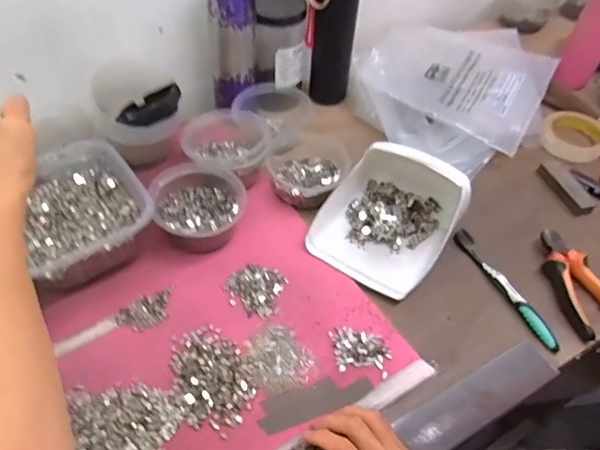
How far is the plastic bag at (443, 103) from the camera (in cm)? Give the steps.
Edge pixels: (352, 76), (552, 76)
True size across the line of sight ≈ 33.0 cm
Size in pixels = 552 − 352 = 200 px
Focal length ≈ 470 px
Depth = focal length × true size / size in pixels = 470 × 33.0 / 200 = 77.5 cm
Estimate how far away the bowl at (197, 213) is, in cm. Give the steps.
Edge pixels: (150, 196), (246, 196)
True size across the line of sight ≈ 12.0 cm
Size in pixels = 246 − 150 = 96 px
Depth = focal length × true size / size in pixels = 470 × 12.0 / 96 = 58.8 cm
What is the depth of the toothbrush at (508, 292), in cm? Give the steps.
Edge pixels: (456, 231), (559, 351)
True size across the line of sight ≈ 19.2 cm
Size in pixels = √((559 − 456)² + (351 − 231)²) = 158 px
Depth = focal length × true size / size in pixels = 470 × 19.2 / 158 = 57.1 cm
